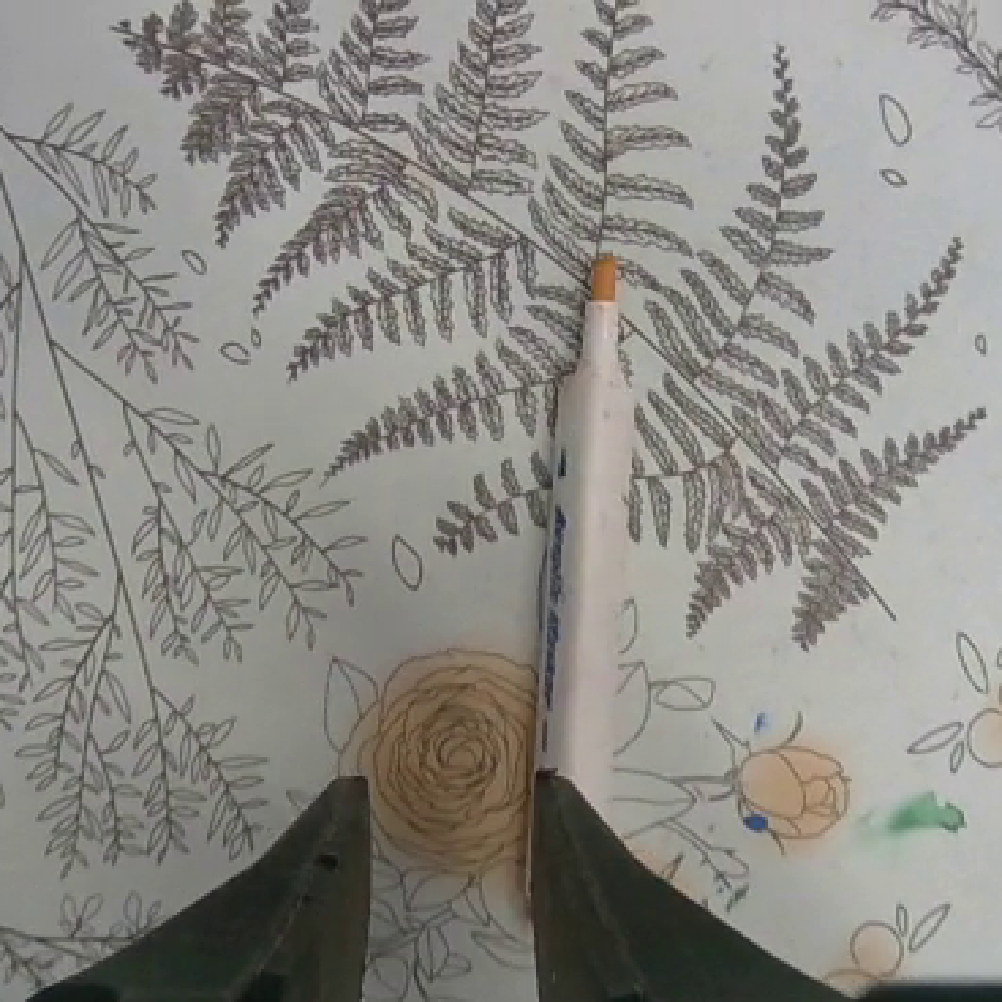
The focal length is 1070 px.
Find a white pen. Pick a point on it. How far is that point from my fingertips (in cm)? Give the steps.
Where the fingertips would meet: at (451, 803), depth ≈ 14.9 cm
White pen: at (597, 409), depth ≈ 18.1 cm
Forward = object depth - fingertip depth = 18.1 - 14.9 = 3.2 cm
Right of the fingertips ≈ 2.4 cm
Down from the fingertips ≈ -6.2 cm
Straight-line distance = sqrt(forward^2 + right^2 + down^2) = sqrt(3.2^2 + 2.4^2 + (-6.2)^2) = 7.4 cm
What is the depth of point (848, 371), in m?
0.179
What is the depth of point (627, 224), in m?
0.178
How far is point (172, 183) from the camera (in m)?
0.181
